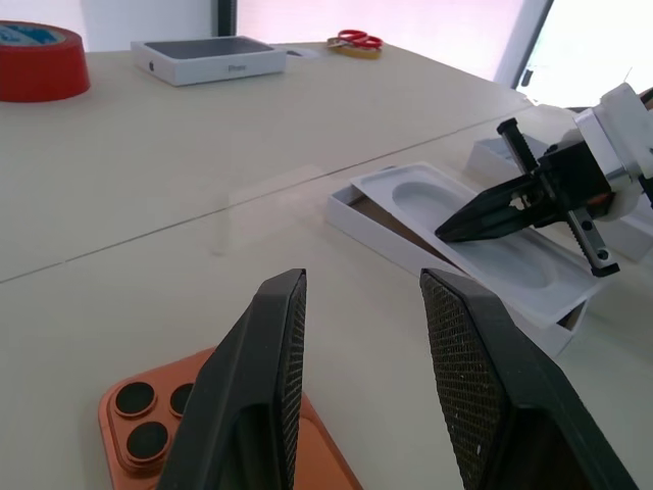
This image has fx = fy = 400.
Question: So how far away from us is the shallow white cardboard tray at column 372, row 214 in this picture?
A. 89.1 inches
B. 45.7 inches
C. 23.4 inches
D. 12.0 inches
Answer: D

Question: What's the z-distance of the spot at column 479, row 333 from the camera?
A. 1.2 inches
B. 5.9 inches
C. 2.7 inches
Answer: C

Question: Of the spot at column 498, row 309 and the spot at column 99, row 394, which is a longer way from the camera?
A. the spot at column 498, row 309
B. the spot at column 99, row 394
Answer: B

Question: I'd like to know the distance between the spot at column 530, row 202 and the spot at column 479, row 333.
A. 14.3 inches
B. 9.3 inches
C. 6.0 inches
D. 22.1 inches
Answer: B

